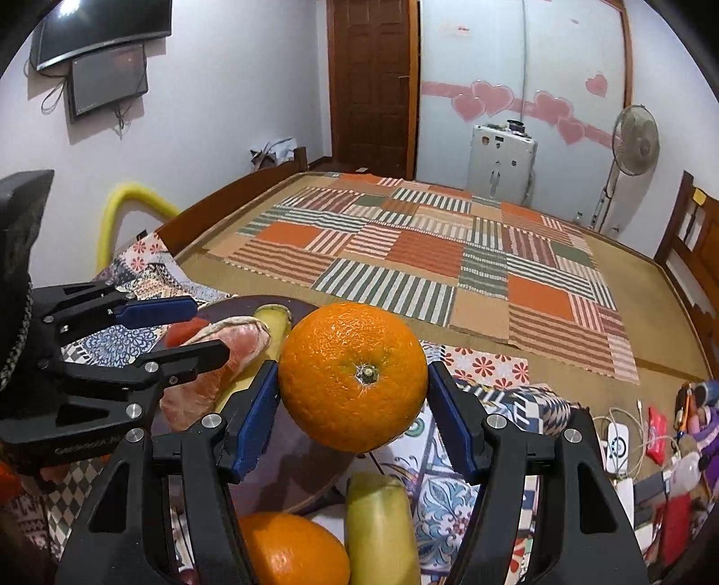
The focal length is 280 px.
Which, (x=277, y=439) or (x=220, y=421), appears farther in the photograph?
(x=277, y=439)

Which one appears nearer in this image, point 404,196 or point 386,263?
point 386,263

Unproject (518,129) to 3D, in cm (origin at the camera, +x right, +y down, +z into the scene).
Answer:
(94.0, -95.2, 113.9)

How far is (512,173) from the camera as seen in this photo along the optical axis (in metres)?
1.21

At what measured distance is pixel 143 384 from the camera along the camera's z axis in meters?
0.09

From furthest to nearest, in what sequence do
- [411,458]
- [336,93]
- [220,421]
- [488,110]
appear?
1. [336,93]
2. [488,110]
3. [411,458]
4. [220,421]

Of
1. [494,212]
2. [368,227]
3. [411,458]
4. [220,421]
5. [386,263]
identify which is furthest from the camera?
[494,212]

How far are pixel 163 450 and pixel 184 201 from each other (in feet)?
5.26

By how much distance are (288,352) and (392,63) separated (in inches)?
103.44

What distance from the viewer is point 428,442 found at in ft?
0.55

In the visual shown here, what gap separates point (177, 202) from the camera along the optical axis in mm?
1226

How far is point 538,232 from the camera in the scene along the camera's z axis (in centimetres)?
79.2

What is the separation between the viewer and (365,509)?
0.11m

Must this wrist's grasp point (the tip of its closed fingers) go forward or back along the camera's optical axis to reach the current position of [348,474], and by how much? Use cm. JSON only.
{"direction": "forward", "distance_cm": 2.3}

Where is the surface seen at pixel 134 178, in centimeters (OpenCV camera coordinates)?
(-102.5, -56.5, 92.0)

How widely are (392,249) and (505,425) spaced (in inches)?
25.46

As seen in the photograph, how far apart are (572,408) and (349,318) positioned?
0.36 m

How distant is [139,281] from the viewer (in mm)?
325

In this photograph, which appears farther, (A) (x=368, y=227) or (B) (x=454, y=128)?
(B) (x=454, y=128)

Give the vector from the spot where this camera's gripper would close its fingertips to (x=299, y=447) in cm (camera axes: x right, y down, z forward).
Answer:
(-3.4, 5.6, 2.5)

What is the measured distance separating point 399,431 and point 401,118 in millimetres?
2581

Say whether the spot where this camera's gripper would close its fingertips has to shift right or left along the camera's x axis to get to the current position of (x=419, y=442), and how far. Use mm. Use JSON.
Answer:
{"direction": "right", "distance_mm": 45}

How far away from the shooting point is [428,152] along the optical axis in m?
1.69

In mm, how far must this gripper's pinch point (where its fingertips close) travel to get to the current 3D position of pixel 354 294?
440

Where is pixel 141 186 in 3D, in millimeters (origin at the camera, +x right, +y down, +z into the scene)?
(-997, -531, 963)

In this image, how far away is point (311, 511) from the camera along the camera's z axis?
5.18 inches
